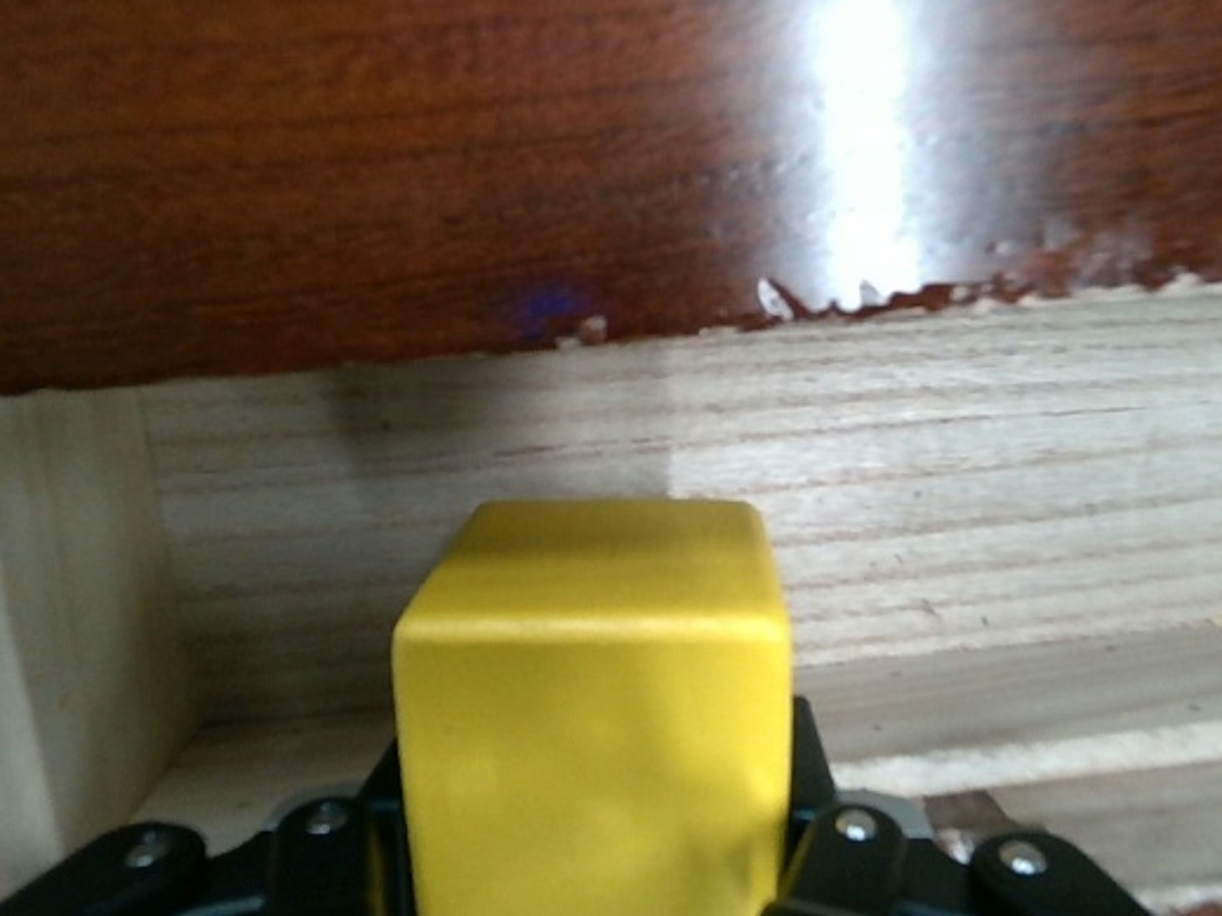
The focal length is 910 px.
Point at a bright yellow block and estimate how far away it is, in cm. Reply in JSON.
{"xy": [594, 646], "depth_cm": 11.4}
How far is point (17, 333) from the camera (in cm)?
9.4
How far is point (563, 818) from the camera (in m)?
0.117
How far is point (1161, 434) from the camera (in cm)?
20.6
